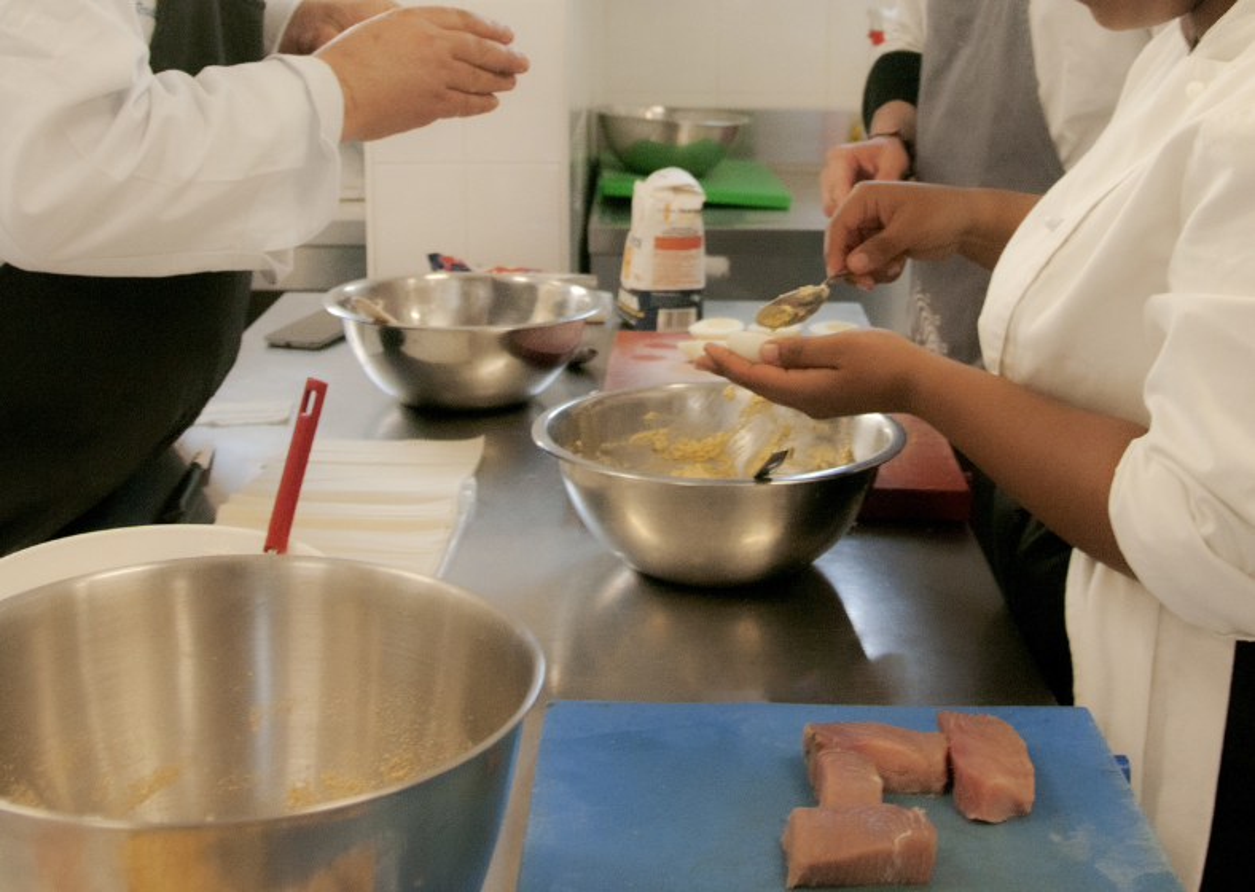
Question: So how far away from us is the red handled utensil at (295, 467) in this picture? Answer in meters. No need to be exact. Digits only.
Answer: 1.10

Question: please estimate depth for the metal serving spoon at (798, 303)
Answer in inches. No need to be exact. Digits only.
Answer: 61

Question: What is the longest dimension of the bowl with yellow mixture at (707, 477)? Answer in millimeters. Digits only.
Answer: 253

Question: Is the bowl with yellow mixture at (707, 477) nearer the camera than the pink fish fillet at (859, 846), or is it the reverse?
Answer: pink fish fillet

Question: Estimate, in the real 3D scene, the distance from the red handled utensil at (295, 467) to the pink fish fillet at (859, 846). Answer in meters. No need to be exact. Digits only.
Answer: 0.43

